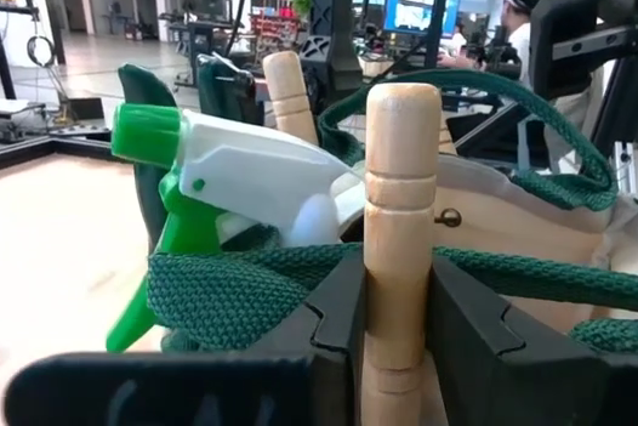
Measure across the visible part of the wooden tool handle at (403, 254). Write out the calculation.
Physical span ≈ 1.7 cm
Edges: (364, 254), (432, 254)
Apparent span = 432 - 364 = 68 px
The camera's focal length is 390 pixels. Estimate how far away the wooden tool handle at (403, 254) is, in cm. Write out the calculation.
Distance from the camera = focal length × physical span / apparent span = 390 × 1.7 / 68 = 9.8 cm
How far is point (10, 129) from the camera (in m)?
2.904
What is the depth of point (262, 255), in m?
0.119
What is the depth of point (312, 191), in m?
0.134
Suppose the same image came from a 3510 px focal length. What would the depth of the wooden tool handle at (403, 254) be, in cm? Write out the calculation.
Distance from the camera = focal length × physical span / apparent span = 3510 × 1.7 / 68 = 87.8 cm
